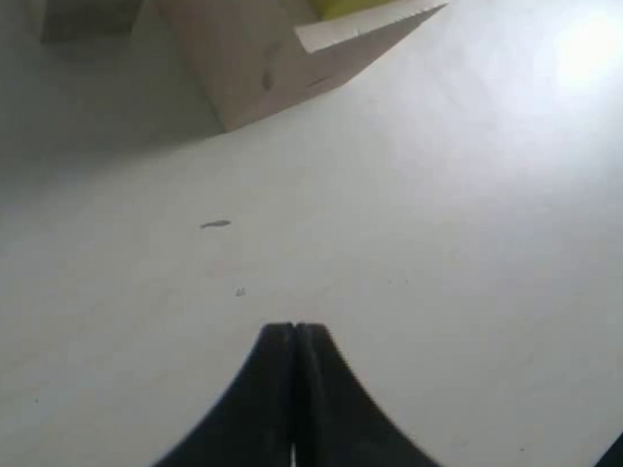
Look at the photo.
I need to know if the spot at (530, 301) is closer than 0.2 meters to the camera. No.
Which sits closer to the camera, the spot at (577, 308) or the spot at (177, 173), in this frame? Should be the spot at (177, 173).
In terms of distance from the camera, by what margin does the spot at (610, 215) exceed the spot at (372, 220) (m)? Roughly 0.094 meters farther from the camera.
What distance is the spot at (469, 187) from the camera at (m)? Maybe 0.326 meters.
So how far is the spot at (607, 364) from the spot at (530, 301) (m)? Just about 0.069 meters.
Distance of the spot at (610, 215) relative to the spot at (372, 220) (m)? They're about 0.192 meters apart.
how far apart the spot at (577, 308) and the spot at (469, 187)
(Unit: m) 0.103 meters
